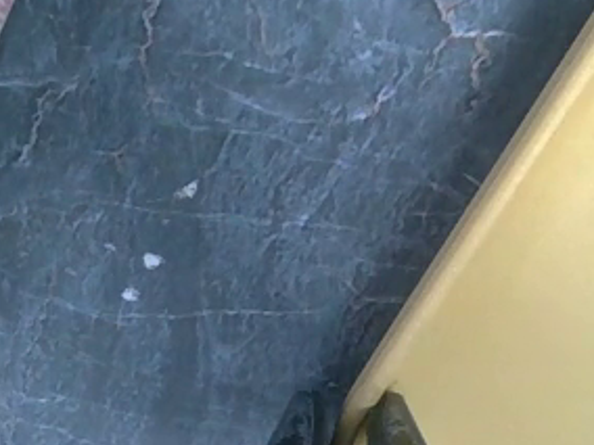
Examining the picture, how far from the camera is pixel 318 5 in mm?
121

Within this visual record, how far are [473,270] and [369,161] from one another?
0.076 ft

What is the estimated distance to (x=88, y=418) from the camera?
155mm

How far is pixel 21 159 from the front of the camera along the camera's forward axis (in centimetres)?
13.4

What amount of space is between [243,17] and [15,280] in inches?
2.17

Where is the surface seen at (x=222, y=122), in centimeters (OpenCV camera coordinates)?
(-1.0, -1.4, 12.9)

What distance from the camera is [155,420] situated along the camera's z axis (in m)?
0.155

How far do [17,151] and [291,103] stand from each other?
0.131 ft

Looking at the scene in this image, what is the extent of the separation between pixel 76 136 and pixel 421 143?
0.160ft

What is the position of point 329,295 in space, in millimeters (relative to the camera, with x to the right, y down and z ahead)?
(5, 12, 142)

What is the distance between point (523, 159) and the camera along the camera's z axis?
125mm

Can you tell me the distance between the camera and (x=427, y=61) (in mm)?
124

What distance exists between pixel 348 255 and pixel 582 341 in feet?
0.129

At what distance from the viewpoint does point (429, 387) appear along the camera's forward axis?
14.5 centimetres

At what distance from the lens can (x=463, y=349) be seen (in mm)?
141

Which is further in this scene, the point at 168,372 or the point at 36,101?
the point at 168,372

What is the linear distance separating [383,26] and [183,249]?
0.045 meters

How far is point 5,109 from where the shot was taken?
0.426 feet

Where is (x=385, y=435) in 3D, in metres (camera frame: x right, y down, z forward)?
(0.012, 0.029, 0.119)
